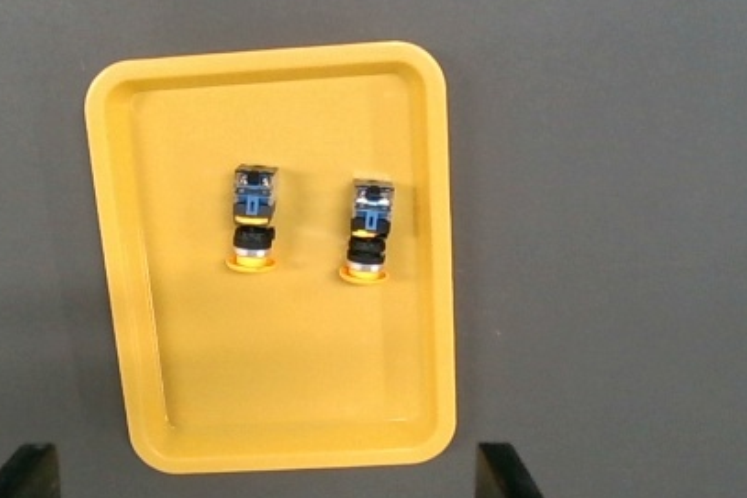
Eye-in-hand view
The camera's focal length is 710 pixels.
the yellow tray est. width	26.5 centimetres.
